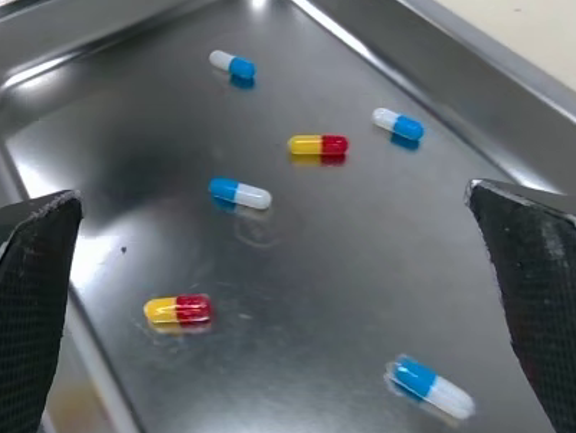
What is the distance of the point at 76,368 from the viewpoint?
164 millimetres

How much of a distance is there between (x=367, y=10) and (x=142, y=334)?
171 mm

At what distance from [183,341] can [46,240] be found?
0.099m

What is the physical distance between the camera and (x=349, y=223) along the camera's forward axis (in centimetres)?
20.1

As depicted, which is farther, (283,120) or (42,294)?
(283,120)

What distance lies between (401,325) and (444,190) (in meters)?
0.056

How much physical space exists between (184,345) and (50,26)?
0.169m

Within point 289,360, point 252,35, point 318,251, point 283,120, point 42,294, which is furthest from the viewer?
point 252,35

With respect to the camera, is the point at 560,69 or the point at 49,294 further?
the point at 560,69

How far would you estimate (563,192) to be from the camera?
0.205m

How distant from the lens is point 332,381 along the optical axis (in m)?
0.170

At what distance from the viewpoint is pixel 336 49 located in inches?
10.03

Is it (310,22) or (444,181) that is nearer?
(444,181)

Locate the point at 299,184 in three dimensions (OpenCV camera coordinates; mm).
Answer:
(4, -12, 212)

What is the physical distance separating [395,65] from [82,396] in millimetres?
179

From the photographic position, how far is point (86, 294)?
18.4 centimetres

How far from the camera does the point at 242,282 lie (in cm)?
18.8

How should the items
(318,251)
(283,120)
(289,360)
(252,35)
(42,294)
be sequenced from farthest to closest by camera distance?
(252,35) > (283,120) > (318,251) > (289,360) > (42,294)

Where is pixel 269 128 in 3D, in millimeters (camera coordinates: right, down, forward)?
(-8, -36, 228)

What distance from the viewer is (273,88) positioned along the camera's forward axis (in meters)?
0.241

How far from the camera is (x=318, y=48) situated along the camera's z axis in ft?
0.839

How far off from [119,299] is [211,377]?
0.133 feet

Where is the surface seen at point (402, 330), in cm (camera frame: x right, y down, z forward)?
(3.4, 3.4, 17.9)
